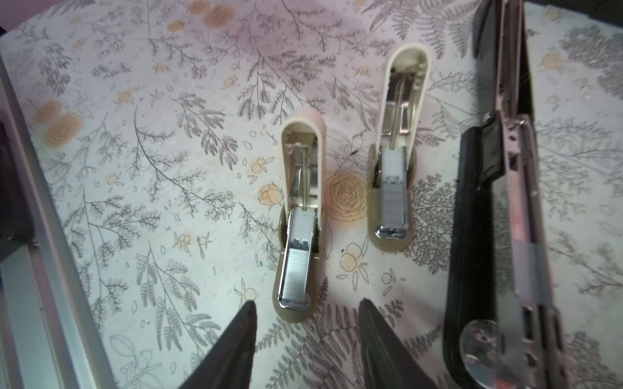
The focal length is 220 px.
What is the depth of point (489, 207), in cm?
12.8
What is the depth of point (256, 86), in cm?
21.1
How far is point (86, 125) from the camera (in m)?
0.22
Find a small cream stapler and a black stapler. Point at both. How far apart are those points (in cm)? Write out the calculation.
Small cream stapler: at (303, 130), depth ≈ 10.1 cm
Black stapler: at (503, 331), depth ≈ 9.7 cm
Offset in the image plane ≈ 12.3 cm
Depth offset = 10.1 − 9.7 = 0.4 cm
Total distance = √(offset in the image plane² + depth offset²) = √(12.3² + 0.4²) = 12.3 cm
